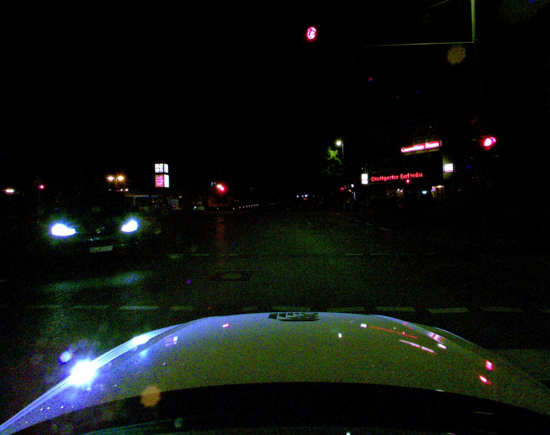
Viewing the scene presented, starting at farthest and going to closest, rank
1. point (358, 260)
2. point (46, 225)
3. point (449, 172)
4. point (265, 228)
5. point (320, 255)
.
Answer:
point (449, 172)
point (46, 225)
point (265, 228)
point (320, 255)
point (358, 260)

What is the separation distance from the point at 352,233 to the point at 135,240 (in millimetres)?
8318

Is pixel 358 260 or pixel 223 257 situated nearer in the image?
pixel 358 260

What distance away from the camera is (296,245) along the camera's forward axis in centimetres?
997

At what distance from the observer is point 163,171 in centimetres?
3053

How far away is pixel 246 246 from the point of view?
10.1 m

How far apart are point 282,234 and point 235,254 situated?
4683mm

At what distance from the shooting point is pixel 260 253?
341 inches

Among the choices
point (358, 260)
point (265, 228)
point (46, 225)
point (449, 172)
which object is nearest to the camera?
point (358, 260)

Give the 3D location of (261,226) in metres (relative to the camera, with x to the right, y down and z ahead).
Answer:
(-0.72, 0.49, 16.97)

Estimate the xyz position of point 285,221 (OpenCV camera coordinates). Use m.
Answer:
(0.79, 0.26, 21.07)

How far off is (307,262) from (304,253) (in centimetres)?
104

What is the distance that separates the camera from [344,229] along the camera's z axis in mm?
14632

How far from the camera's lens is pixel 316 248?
9211 millimetres

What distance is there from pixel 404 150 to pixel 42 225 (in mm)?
34942

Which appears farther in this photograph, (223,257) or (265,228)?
(265,228)

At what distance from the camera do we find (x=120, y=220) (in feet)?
27.5

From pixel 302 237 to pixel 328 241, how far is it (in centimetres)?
150

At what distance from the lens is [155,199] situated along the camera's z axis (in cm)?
5722

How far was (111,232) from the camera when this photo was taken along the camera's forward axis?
8.12 metres

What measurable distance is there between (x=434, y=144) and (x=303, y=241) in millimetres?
28231

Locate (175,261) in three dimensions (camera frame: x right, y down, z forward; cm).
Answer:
(-242, 107, 780)
